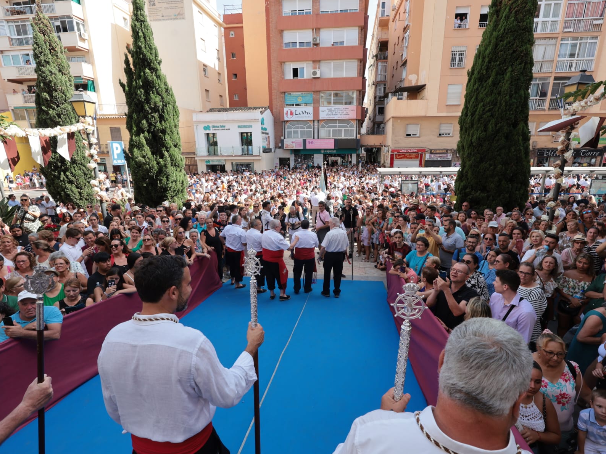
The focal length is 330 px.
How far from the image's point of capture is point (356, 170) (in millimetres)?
27518

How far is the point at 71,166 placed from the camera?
13.6 metres

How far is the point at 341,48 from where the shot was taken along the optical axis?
2918cm

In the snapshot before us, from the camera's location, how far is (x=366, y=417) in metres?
1.23

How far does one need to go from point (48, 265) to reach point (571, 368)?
21.5ft

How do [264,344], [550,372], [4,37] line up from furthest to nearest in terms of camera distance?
[4,37]
[264,344]
[550,372]

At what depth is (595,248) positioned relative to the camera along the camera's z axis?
18.2 ft

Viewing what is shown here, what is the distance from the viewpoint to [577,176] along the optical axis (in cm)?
1784

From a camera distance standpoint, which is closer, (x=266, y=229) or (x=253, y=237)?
(x=253, y=237)

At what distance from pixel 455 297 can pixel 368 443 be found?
10.8 ft

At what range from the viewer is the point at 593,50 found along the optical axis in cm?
2286

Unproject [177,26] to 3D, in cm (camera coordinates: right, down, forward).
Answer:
(-1188, -1900, 3228)

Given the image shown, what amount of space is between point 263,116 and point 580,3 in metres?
23.9

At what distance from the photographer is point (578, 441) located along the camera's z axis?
2.44 meters

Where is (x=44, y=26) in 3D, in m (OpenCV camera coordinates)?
(-10.05, -7.81, 13.33)

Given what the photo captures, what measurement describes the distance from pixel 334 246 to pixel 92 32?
3232 centimetres

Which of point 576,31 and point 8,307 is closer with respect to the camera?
point 8,307

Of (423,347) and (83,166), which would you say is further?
(83,166)

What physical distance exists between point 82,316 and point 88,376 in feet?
2.75

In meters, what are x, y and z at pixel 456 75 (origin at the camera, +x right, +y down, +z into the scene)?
(11.20, -10.98, 24.24)

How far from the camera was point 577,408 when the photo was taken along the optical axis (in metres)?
3.19

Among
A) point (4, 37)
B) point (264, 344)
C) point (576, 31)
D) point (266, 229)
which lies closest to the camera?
point (264, 344)

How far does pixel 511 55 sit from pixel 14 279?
12.4 metres
